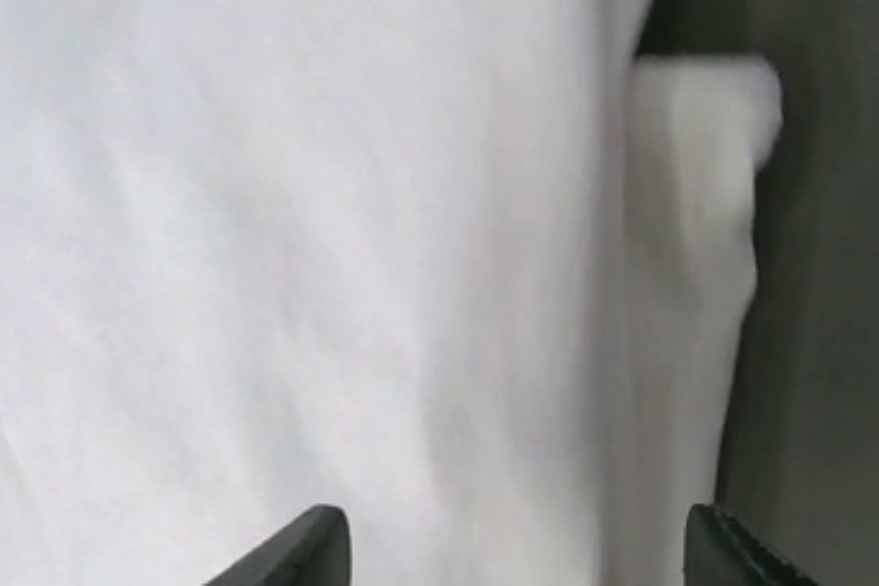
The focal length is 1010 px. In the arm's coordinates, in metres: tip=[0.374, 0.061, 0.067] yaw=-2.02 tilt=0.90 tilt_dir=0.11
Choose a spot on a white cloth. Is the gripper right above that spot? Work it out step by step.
White cloth: at (263, 222)
Spot straight below the gripper: (633, 479)
Error right in the picture ≈ -0.077 m
Error up in the picture ≈ 0.045 m
Picture right, in the arm's axes = (cos(yaw), sin(yaw)) = (cos(-2.02), sin(-2.02)) = (-0.434, -0.901)
Picture up, in the arm's axes = (-sin(yaw), cos(yaw)) = (0.901, -0.434)
Move = error right × picture right + error up × picture up = -0.077 × (-0.434, -0.901) + 0.045 × (0.901, -0.434) = (0.074, 0.050) m
Goal = tip + move = (0.374, 0.061) + (0.074, 0.050) = (0.448, 0.111) m
Length of the move = √(0.074² + 0.050²) = 0.089 m
Lined up (within 0.02 m)? 0.089 ≥ 0.02, so no
